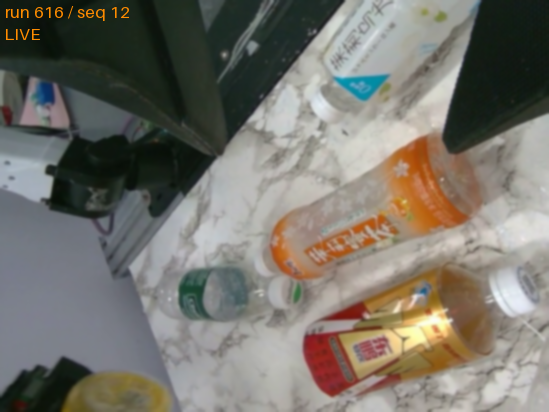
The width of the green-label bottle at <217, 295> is 6.6 cm.
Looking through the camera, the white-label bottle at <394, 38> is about 24.8 cm away.
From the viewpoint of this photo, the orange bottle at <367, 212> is 26.7 cm away.
